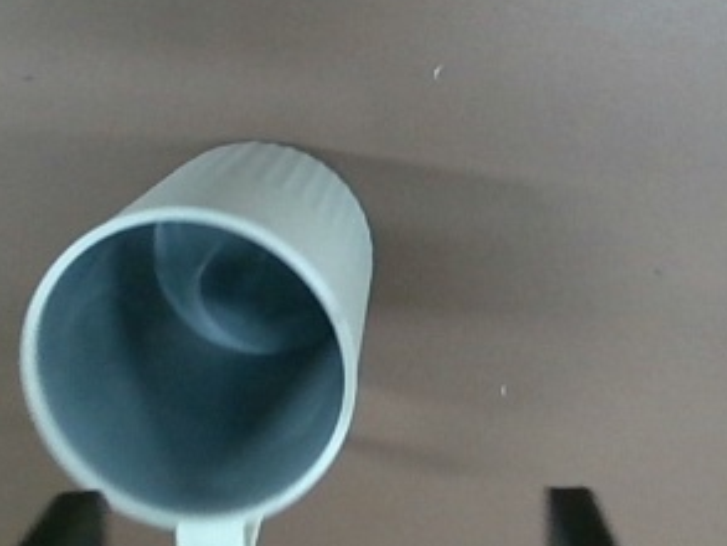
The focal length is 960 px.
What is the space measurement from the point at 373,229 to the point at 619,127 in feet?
0.28

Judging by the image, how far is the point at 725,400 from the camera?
0.33 metres

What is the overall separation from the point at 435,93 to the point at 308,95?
0.134ft

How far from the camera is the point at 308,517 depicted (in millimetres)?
358

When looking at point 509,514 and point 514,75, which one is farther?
point 509,514

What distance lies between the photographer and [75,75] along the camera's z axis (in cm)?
31.1

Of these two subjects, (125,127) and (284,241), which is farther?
(125,127)

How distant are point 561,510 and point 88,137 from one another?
0.737ft

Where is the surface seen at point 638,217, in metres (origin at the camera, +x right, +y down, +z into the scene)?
(0.090, -0.018, 0.311)

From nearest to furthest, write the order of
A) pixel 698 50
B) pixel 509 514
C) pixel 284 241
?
1. pixel 284 241
2. pixel 698 50
3. pixel 509 514

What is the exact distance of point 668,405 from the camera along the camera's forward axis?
331 millimetres

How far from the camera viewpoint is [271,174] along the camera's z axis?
27.7 centimetres

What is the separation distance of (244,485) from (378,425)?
100 mm

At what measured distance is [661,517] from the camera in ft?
1.13

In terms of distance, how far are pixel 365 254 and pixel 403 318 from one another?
0.04 meters

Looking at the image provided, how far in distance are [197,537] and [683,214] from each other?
0.587 ft

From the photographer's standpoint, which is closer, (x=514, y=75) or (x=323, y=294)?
(x=323, y=294)

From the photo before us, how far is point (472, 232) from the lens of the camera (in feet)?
1.04

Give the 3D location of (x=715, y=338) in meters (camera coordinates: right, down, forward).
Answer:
(0.118, 0.022, 0.322)

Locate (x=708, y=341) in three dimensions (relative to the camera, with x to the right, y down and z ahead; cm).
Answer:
(11.6, 2.3, 32.2)

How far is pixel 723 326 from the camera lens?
320 mm

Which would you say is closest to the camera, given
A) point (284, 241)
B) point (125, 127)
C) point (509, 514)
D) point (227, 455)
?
point (284, 241)

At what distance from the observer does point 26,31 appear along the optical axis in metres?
0.31
